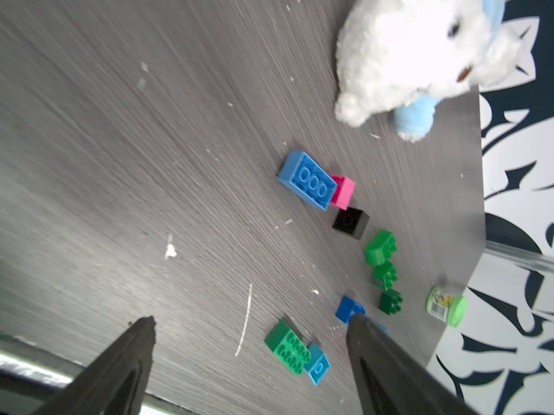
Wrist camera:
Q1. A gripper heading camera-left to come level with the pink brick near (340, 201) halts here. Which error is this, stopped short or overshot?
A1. overshot

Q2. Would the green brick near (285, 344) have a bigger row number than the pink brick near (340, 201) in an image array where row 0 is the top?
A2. yes

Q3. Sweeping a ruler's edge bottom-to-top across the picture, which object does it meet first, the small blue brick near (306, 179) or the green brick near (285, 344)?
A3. the green brick

